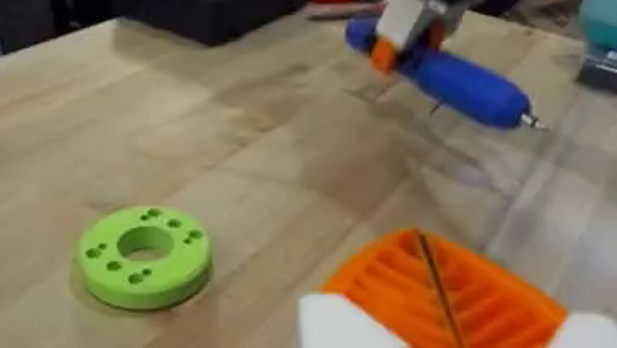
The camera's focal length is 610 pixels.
the spot at (35, 275) depth estimate:
39.0 centimetres
3D dist the spot at (351, 29) to the spot at (326, 215):
22.4 centimetres
the spot at (7, 125) vs the spot at (380, 14) farther:
the spot at (380, 14)
depth margin the spot at (351, 29) over the spot at (326, 215):
13.6 centimetres
